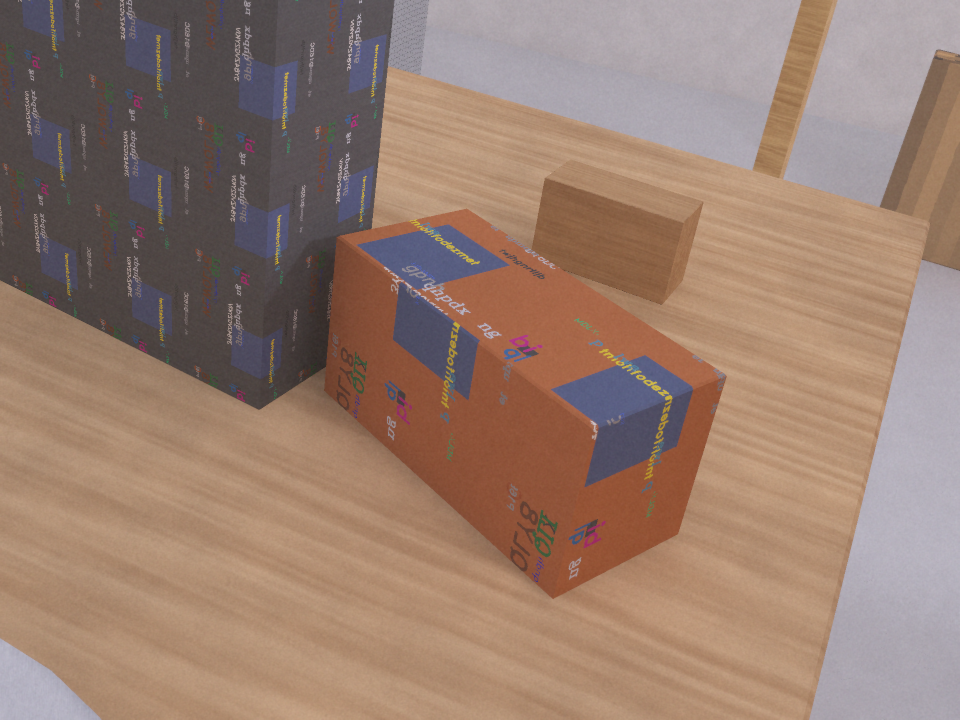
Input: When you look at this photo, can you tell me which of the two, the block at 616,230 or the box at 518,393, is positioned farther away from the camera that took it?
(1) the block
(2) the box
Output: 1
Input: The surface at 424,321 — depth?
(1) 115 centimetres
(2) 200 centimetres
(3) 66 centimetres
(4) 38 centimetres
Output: 4
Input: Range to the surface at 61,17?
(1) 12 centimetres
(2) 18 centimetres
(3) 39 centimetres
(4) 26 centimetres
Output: 3
